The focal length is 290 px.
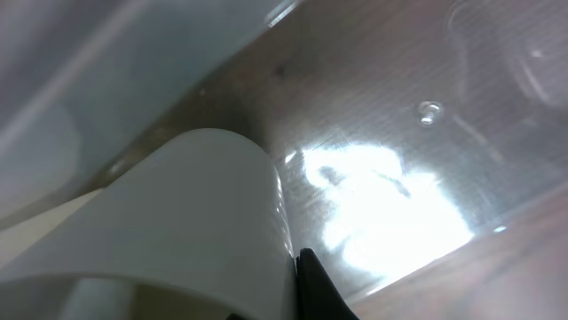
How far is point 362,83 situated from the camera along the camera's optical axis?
0.462 ft

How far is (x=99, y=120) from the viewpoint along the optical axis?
152 mm

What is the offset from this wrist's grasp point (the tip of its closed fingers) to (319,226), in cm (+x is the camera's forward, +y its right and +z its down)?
(7.4, 2.0, 0.5)

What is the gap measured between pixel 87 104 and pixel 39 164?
50mm

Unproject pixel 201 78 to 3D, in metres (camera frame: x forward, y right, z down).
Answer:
(0.143, -0.042, -0.041)

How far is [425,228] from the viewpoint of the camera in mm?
167

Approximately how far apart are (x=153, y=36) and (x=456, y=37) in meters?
0.143

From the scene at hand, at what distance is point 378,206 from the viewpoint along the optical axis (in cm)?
16.3

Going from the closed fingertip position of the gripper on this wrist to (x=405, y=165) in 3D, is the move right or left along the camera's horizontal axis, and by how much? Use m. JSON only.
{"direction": "right", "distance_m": 0.065}

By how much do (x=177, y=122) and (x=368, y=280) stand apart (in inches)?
5.84

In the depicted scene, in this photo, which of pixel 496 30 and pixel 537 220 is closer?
pixel 496 30

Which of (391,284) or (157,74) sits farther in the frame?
(391,284)

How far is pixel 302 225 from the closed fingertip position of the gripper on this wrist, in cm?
7.5

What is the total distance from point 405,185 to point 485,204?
1.90 inches

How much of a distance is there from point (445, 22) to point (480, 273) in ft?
0.486

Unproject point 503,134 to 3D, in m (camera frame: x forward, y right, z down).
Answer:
(0.147, 0.112, -0.013)

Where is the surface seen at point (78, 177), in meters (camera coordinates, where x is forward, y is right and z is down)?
(0.164, -0.120, 0.010)

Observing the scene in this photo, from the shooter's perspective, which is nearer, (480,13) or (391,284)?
(480,13)

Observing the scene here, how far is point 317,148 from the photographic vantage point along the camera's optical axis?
0.501 ft

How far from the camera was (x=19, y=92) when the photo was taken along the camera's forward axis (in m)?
0.149

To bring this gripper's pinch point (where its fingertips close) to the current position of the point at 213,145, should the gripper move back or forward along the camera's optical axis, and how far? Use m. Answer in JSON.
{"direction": "forward", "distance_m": 0.047}

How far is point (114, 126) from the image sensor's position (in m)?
0.153

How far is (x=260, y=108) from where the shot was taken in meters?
0.147

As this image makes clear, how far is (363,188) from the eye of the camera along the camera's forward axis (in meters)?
0.160

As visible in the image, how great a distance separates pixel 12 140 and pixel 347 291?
21.5cm
